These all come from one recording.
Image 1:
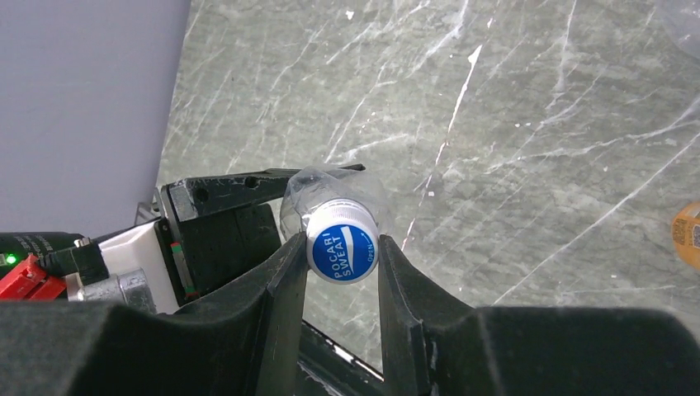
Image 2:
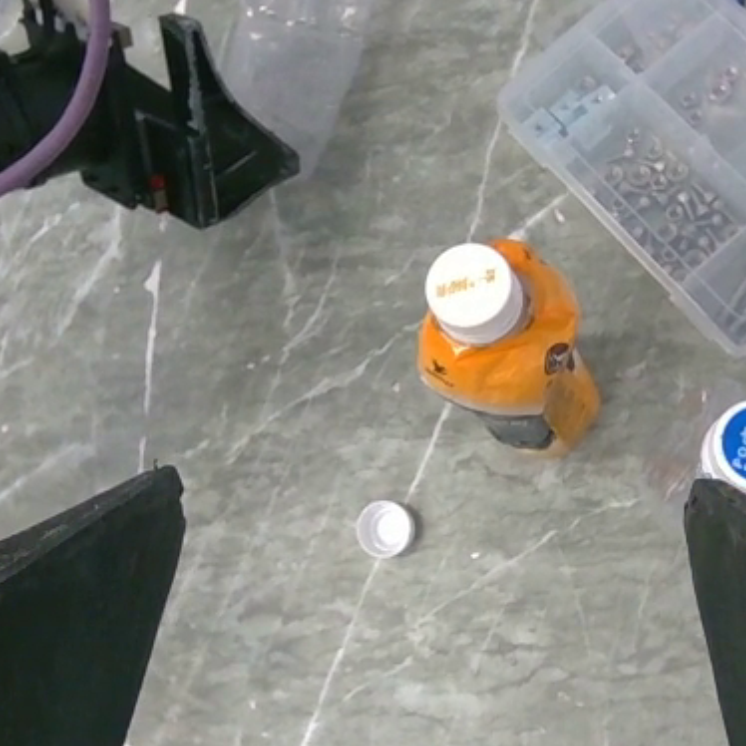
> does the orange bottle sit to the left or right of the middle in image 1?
right
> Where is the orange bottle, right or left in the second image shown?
right
